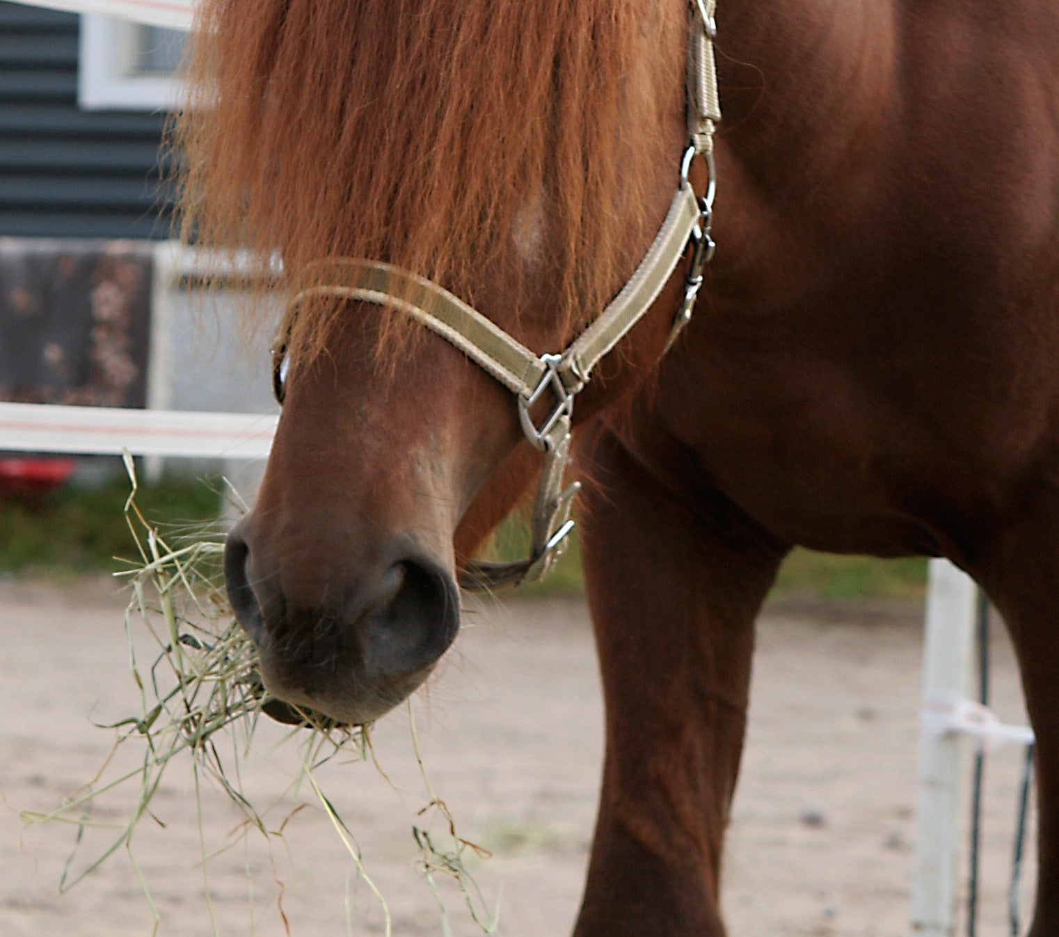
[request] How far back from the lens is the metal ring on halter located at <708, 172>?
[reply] Depth: 128.0 centimetres.
